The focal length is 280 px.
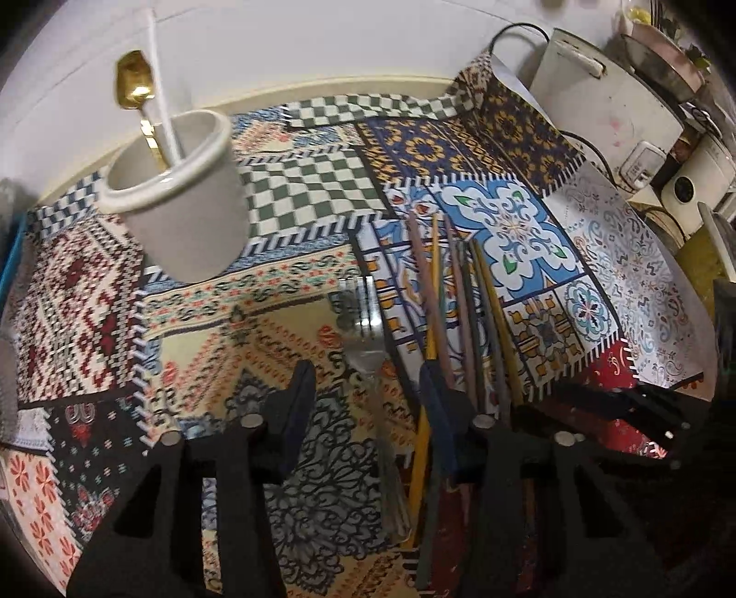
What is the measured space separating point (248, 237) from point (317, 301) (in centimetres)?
7.7

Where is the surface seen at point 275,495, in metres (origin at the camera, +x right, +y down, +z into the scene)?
(-0.051, 0.110, 0.122)

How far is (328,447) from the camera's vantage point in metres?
0.139

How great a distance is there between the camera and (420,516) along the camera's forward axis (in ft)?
0.399

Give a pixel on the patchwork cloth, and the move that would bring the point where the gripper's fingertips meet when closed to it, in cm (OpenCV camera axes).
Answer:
[294, 192], offset (-6.0, -12.0, 8.4)

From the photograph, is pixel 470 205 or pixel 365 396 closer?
pixel 365 396

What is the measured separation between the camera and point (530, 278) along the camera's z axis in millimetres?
206

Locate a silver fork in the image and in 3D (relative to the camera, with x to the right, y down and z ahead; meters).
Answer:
(364, 322), at (-0.002, 0.016, 0.176)

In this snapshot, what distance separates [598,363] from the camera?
175 mm

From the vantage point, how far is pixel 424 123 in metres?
0.306

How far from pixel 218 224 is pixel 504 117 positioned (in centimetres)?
30.5

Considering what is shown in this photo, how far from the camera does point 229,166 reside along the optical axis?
0.137 metres

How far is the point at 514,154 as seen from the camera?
28.0 cm

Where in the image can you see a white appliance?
[598,106]

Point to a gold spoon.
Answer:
[134,81]

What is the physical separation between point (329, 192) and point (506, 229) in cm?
16.0

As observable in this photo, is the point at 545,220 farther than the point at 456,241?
Yes

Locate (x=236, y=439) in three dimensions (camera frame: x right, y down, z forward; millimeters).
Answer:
(-37, 40, 66)

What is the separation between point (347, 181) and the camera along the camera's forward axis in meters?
0.236

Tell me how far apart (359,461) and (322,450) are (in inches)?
0.84

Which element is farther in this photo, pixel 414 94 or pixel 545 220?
pixel 414 94

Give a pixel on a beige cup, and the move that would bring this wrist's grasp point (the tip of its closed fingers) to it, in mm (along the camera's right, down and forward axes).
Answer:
(175, 192), offset (-93, -85, -23)
